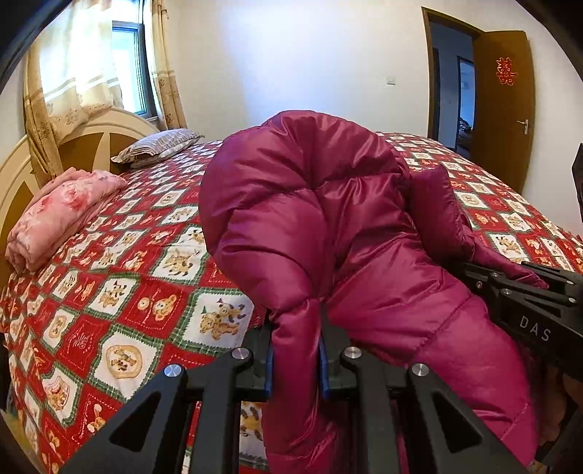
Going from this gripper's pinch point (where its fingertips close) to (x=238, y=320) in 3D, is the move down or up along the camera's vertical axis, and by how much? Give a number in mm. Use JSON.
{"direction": "down", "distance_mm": 40}

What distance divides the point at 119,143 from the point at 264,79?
146.8 centimetres

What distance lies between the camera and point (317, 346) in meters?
0.086

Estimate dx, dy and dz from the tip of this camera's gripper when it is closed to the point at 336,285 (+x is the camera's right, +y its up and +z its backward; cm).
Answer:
(2.6, 1.4, 0.0)

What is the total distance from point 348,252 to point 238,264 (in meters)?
0.066

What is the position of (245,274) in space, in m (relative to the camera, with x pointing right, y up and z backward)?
(-0.023, -0.011, -0.103)

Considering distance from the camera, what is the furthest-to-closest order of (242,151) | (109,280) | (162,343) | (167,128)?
(167,128) > (109,280) > (162,343) > (242,151)

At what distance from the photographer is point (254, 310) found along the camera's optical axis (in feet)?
0.798

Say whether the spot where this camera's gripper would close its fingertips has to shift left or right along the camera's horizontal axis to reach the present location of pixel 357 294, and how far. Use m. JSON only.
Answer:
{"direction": "right", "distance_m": 0.036}

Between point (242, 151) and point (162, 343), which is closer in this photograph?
point (242, 151)

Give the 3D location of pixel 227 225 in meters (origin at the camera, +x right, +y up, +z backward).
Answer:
(-0.036, 0.014, -0.119)

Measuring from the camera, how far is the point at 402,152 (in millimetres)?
757

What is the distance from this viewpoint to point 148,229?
41.5cm

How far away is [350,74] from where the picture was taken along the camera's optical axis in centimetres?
162.4

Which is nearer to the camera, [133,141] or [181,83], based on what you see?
[133,141]

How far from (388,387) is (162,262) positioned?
35.3 centimetres

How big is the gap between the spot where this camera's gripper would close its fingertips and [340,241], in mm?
50

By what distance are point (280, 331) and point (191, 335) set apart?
0.177m

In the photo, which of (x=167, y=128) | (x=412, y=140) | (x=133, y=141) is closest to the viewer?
(x=412, y=140)

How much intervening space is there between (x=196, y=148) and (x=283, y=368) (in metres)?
1.488

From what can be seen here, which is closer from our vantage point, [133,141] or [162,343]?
[162,343]

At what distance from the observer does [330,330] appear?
91 mm

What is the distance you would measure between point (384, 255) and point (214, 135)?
2.479 m

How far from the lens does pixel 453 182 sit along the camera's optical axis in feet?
1.647

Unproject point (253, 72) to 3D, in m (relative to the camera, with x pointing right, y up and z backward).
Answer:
(-0.390, 1.744, -1.653)

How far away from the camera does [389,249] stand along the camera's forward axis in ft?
0.430

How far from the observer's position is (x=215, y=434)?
40mm
